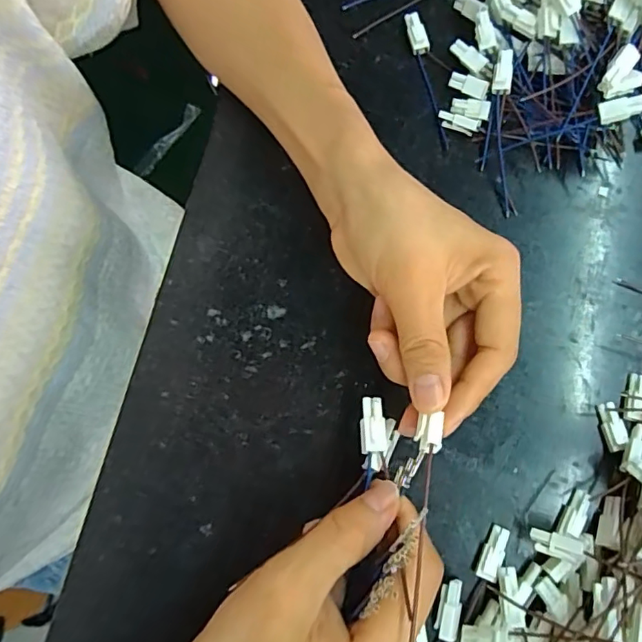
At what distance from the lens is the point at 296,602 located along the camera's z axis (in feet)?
0.644

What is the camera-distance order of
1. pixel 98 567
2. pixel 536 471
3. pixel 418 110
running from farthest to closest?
pixel 418 110
pixel 98 567
pixel 536 471

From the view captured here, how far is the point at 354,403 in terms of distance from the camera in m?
0.283

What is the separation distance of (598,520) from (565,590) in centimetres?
3.8

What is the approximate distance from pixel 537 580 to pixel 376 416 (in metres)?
0.112

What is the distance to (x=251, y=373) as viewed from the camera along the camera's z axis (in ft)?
0.973

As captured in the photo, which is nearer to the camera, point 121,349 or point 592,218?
point 592,218

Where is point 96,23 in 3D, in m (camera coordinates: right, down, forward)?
(-0.114, -0.159, 0.300)

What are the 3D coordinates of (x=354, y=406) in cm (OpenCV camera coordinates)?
(2.1, 4.5, 28.3)

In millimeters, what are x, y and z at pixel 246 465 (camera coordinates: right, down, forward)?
(-34, 74, 287)

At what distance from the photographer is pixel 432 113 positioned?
31.4 cm

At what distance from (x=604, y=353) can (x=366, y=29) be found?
25.0 centimetres

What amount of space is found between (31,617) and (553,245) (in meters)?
0.572

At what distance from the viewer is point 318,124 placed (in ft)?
0.815

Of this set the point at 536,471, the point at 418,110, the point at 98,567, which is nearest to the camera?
the point at 536,471

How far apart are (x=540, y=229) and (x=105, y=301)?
0.254 metres

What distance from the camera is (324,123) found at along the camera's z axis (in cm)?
24.7

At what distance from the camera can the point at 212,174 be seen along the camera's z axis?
0.328 meters

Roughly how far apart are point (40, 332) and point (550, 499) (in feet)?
0.878

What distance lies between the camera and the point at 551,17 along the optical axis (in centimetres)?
27.0

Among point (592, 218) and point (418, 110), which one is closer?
point (592, 218)

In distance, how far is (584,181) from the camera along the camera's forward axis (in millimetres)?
290
